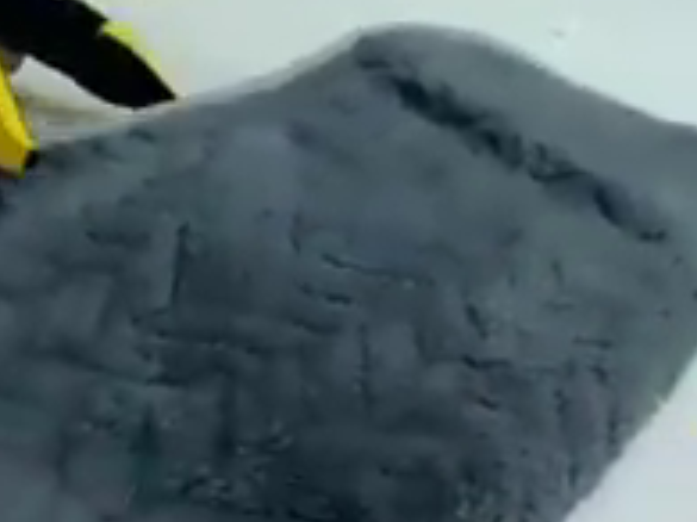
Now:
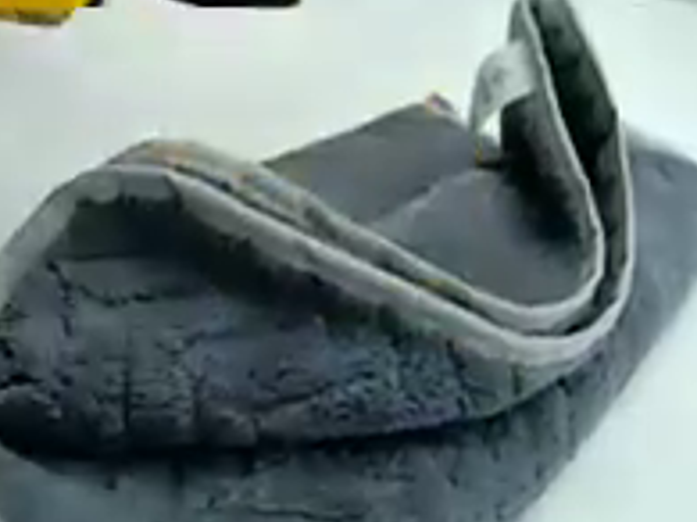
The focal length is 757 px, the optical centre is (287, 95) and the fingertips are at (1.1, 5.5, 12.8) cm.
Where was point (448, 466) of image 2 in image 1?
[462, 463]
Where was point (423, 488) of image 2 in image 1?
[430, 487]
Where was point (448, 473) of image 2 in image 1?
[462, 471]
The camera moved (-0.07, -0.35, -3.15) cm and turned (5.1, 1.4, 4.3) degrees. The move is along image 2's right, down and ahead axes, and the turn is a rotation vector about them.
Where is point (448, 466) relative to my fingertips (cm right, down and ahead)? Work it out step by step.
Match in image 1: (462, 463)
Lens distortion: significant, but it mostly cancels in the depth
Corrected for the turn = (462, 463) rotated by (-5.1, -1.4, -4.3) degrees = (481, 533)
Parallax in y = 533 − 466 = 67 px
Pixels from centre = 533 − 95 = 438 px
Depth = (focal length × move down − pixels from centre × move ahead) ÷ parallax = (757 × (-0.35) − 438 × (-3.15)) ÷ 67 = (-264.95 − (-1379.7)) ÷ 67 = 1114.75 ÷ 67 = 16.6 cm
Right of the camera ≈ 4.0 cm
Down from the camera ≈ 9.0 cm
Offset = (right, down, depth) − fingertips = (4.0, 9.0, 16.6) − (1.1, 5.5, 12.8) = (2.9, 3.5, 3.8) cm
Between the fingers? no
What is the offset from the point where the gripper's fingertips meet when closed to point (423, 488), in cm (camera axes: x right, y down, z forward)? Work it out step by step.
Match in image 1: (430, 487)
Lens distortion: significant, but it mostly cancels in the depth
Corrected for the turn = (430, 487) rotated by (-5.1, -1.4, -4.3) degrees = (451, 563)
Parallax in y = 563 − 488 = 75 px
Pixels from centre = 563 − 95 = 468 px
Depth = (focal length × move down − pixels from centre × move ahead) ÷ parallax = (757 × (-0.35) − 468 × (-3.15)) ÷ 75 = (-264.95 − (-1474.2)) ÷ 75 = 1209.25 ÷ 75 = 16.1 cm
Right of the camera ≈ 3.2 cm
Down from the camera ≈ 9.4 cm
Offset = (right, down, depth) − fingertips = (3.2, 9.4, 16.1) − (1.1, 5.5, 12.8) = (2.1, 3.9, 3.3) cm
Between the fingers? no
